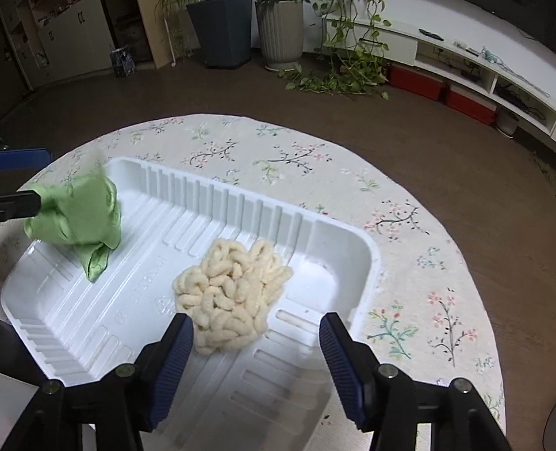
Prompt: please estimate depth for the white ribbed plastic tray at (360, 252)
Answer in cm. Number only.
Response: 17.4

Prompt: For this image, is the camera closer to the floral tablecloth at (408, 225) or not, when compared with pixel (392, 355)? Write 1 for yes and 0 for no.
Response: 0

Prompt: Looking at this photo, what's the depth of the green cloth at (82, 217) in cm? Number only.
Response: 15.4

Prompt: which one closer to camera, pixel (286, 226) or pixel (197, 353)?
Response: pixel (197, 353)

